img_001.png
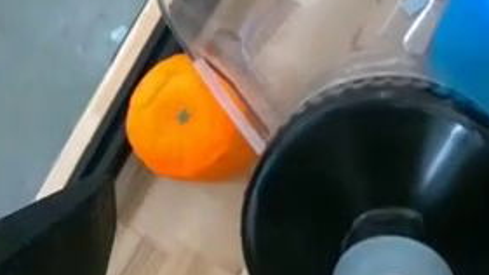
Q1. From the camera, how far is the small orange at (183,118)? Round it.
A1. approximately 12 in

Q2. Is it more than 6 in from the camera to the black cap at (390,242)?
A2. no

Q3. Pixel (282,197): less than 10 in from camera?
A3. yes

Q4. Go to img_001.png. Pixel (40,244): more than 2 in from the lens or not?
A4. yes

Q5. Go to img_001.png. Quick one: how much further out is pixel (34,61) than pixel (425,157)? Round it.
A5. approximately 49 in

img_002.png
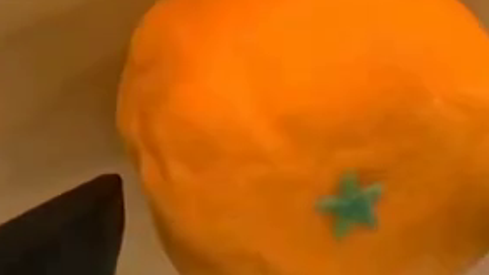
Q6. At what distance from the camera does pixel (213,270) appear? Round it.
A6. approximately 4 in

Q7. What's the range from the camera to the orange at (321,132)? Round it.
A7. approximately 3 in

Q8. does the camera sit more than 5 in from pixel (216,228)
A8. no

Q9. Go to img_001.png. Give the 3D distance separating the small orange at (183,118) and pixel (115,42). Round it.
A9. approximately 42 in

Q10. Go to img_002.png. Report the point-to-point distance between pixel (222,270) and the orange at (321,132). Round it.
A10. approximately 1 in

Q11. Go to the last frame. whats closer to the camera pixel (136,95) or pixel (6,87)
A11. pixel (136,95)

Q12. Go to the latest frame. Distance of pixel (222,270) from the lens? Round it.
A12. approximately 3 in

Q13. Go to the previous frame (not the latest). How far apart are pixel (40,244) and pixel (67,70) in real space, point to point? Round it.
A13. approximately 52 in

